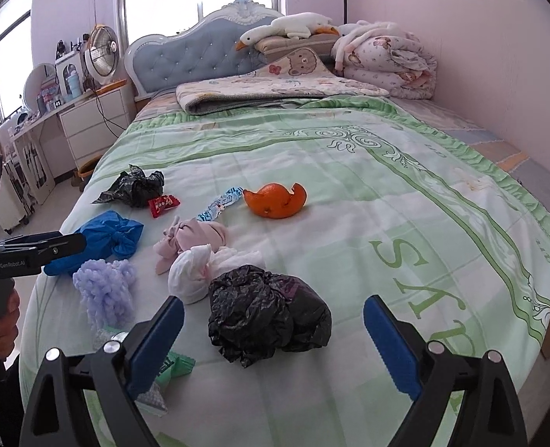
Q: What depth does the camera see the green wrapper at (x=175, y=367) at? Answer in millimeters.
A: 133 mm.
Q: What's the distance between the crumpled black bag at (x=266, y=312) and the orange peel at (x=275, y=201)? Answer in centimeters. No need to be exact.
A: 16 cm.
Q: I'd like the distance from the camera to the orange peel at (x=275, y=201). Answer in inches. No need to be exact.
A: 11 in.
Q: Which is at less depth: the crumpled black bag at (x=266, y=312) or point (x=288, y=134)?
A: The crumpled black bag at (x=266, y=312).
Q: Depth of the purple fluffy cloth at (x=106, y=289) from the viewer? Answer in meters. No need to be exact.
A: 0.15 m.
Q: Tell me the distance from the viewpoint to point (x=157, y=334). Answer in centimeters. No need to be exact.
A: 8 cm.
